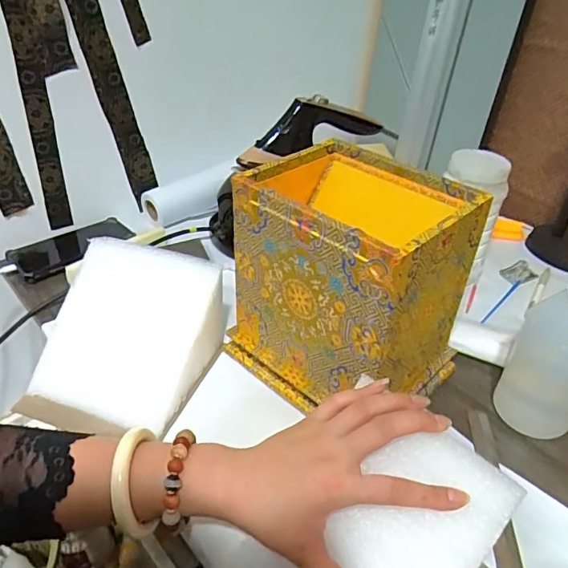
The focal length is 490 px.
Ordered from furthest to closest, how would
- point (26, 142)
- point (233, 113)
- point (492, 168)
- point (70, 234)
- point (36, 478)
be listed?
1. point (233, 113)
2. point (70, 234)
3. point (26, 142)
4. point (492, 168)
5. point (36, 478)

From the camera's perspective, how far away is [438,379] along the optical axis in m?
0.54

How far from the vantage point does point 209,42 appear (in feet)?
2.49

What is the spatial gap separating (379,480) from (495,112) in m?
0.73

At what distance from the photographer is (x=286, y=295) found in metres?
0.46

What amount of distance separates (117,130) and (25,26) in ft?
0.57

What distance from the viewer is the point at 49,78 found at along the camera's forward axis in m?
0.66

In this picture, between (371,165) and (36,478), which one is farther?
(371,165)

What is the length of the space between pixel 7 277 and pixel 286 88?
0.61m

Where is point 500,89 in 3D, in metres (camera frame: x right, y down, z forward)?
(0.357, -0.321, 0.815)

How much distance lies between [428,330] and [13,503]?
0.37 m

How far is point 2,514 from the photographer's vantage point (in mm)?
348

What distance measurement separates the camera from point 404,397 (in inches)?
14.72

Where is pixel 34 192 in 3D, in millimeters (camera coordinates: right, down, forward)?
(-364, -134, 722)

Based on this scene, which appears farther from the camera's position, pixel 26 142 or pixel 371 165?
pixel 26 142

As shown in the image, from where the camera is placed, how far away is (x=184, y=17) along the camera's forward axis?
673mm

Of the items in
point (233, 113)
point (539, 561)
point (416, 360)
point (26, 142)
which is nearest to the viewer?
point (539, 561)

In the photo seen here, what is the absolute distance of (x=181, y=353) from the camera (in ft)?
1.67

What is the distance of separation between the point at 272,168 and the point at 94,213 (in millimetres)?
423

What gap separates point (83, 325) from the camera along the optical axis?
542 millimetres

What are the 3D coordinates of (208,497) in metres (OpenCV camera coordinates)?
(-0.054, 0.152, 0.351)

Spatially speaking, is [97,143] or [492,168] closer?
[492,168]

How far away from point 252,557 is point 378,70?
872 mm
